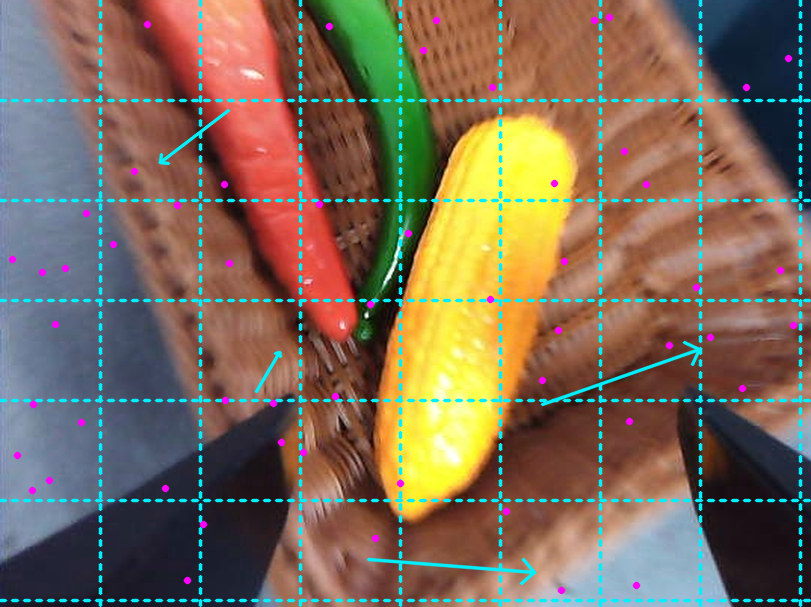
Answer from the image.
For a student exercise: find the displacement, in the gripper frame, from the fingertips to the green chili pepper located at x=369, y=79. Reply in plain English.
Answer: 47 mm to the left, 40 mm up and 154 mm forward to reach the green chili pepper located at x=369, y=79.
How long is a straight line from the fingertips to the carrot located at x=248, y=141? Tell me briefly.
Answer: Roughly 154 mm.
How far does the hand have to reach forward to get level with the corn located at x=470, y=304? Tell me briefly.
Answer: Close to 93 mm.
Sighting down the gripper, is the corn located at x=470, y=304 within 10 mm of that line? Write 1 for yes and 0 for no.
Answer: 0
